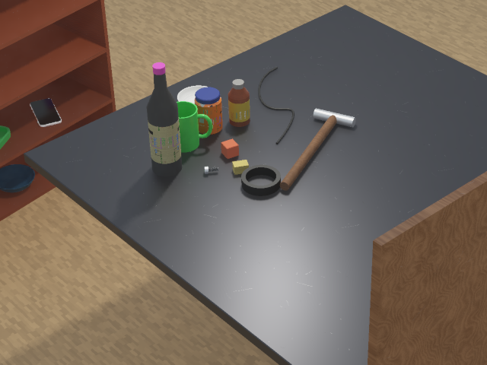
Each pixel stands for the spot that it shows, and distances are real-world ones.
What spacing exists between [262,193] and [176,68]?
6.054ft

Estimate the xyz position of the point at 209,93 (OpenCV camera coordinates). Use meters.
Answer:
(-0.087, -0.229, 3.154)

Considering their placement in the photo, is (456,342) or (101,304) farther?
(101,304)

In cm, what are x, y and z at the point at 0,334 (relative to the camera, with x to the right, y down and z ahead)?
(-71.1, 44.4, 357.3)

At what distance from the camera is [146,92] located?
4.606 meters

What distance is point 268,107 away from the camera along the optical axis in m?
3.290

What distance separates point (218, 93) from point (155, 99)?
10.21 inches

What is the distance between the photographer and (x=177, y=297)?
367.8 cm

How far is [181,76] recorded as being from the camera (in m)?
4.690

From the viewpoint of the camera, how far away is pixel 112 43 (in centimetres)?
490.4

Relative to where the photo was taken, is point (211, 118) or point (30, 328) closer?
point (211, 118)

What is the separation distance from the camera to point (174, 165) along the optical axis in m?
3.045

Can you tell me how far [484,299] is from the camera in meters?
2.422

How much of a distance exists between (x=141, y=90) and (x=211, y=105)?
1.512 meters

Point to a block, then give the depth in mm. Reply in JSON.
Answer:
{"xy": [240, 166], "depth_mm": 3045}

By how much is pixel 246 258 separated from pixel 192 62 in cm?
208.5

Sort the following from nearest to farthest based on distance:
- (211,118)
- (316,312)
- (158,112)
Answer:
(316,312), (158,112), (211,118)

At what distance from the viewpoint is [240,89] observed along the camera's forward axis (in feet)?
10.411
